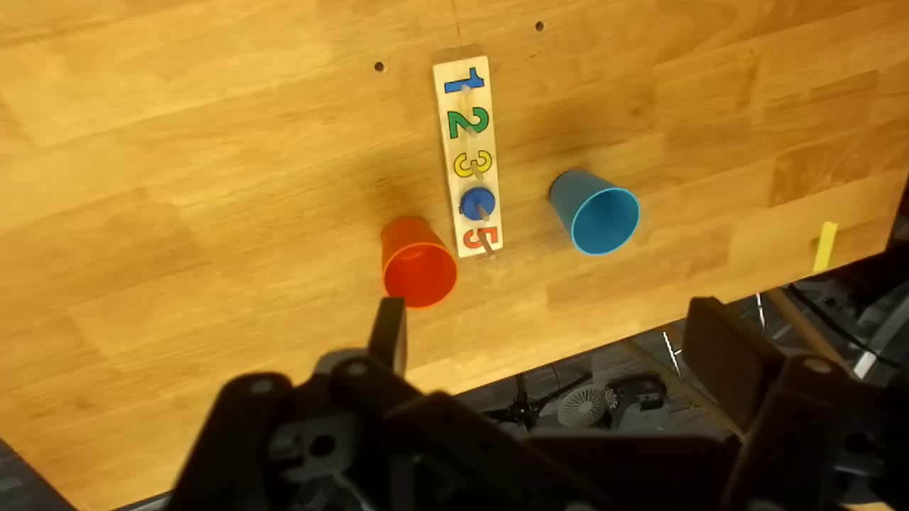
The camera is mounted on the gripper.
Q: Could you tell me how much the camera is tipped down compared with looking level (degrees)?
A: 58
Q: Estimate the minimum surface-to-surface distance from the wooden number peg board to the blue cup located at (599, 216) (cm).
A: 5.3
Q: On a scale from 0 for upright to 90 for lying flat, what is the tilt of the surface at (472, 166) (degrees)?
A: 86
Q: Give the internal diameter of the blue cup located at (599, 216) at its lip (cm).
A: 7.0
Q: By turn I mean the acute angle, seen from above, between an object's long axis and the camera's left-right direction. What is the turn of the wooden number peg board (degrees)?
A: 83
